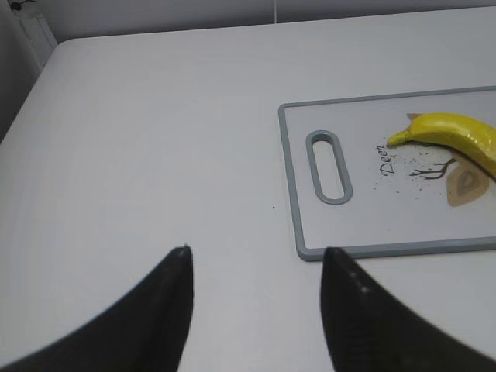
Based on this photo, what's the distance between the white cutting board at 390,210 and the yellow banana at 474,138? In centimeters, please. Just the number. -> 12.1
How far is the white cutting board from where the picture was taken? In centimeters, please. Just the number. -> 39.0
